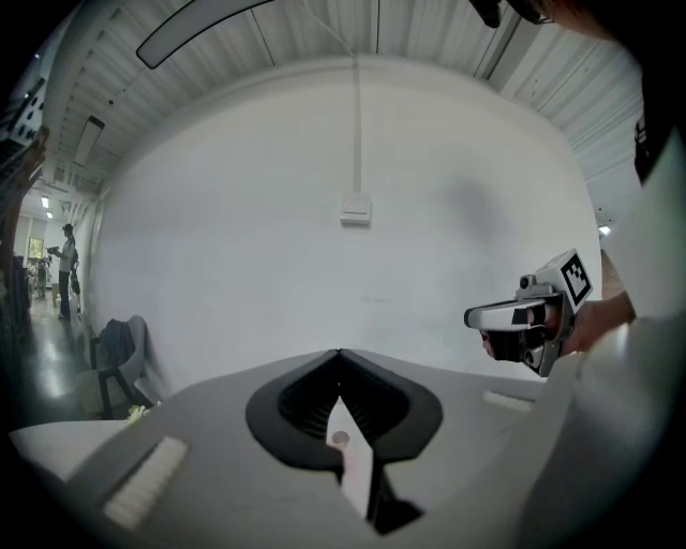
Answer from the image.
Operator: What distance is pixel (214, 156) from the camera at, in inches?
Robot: 21.9in
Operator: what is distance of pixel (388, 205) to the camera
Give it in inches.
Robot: 18.9in
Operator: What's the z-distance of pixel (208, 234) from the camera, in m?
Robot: 0.529m
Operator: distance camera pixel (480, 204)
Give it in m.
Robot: 0.454m
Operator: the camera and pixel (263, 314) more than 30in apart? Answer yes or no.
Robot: no
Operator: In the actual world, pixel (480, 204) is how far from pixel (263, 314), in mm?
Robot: 855mm
